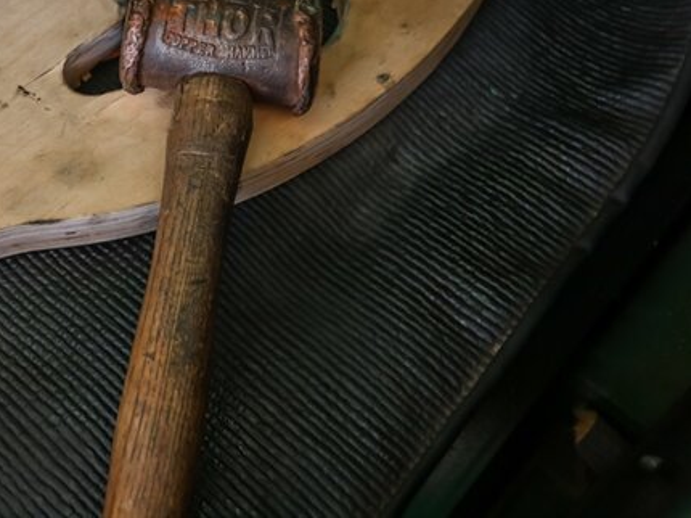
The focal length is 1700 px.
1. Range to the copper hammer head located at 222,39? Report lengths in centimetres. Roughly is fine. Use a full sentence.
In this image, the depth of the copper hammer head located at 222,39 is roughly 79 centimetres.
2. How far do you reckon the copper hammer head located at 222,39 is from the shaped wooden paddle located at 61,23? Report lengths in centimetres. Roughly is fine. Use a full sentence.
The distance of the copper hammer head located at 222,39 from the shaped wooden paddle located at 61,23 is about 10 centimetres.
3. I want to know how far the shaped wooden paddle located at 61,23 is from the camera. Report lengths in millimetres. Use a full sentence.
The shaped wooden paddle located at 61,23 has a depth from the camera of 855 millimetres.
